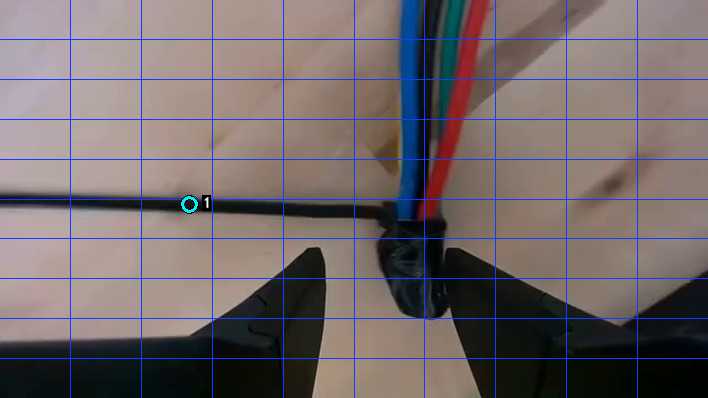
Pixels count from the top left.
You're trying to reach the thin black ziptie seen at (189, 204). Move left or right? left
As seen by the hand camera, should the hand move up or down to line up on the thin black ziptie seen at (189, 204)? up
